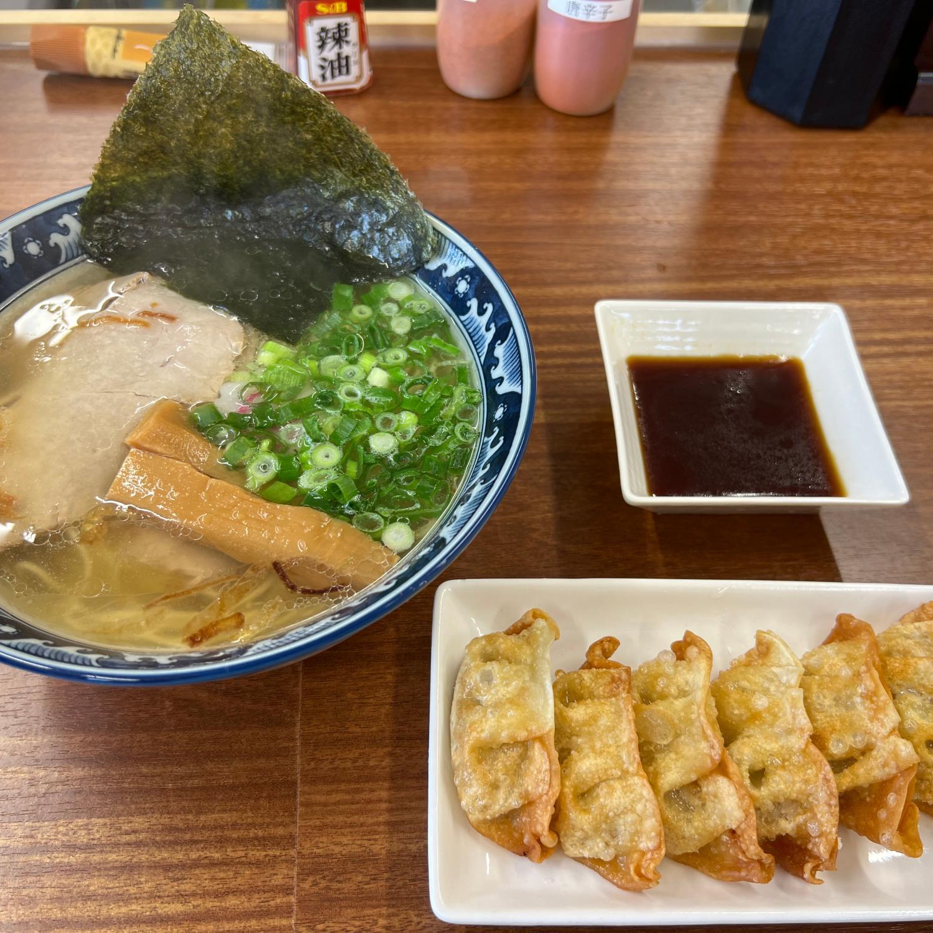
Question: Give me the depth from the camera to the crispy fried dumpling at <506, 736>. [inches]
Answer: 10.5 in.

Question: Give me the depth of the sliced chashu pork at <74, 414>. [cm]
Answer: 32.7 cm.

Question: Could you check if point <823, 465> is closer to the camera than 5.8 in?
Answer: No.

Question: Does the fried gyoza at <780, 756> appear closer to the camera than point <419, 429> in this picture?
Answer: Yes.

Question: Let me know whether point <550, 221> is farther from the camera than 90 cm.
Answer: No.

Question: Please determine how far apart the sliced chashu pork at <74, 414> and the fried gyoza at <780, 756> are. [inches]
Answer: 9.3 in.

